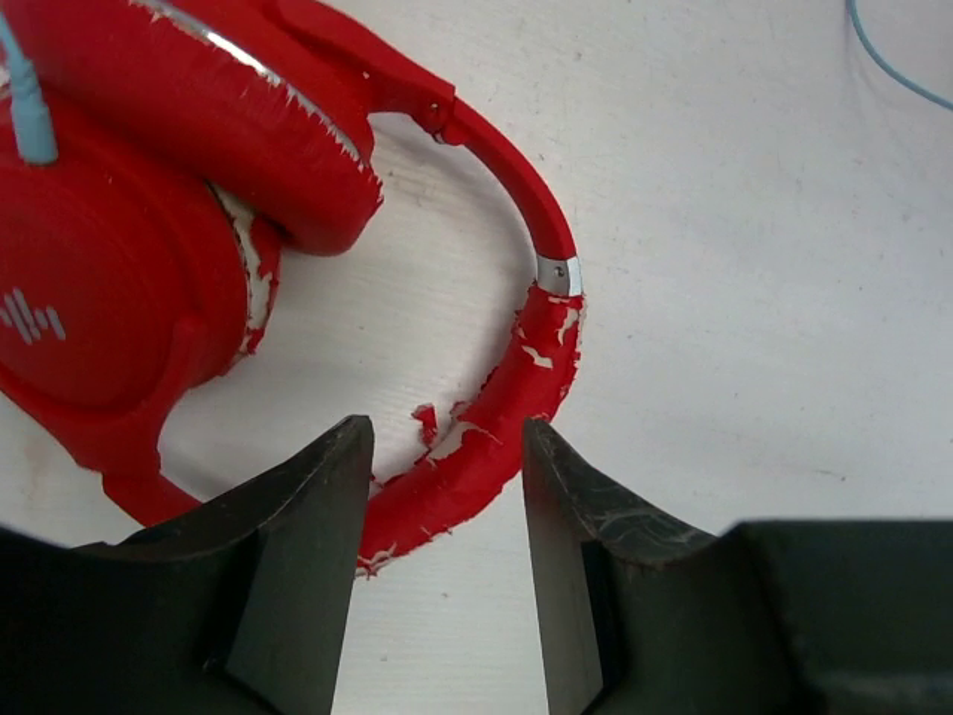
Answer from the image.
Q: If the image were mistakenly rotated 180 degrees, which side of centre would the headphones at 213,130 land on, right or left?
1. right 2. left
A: 1
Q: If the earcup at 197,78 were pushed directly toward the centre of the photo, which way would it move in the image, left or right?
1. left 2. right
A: 2
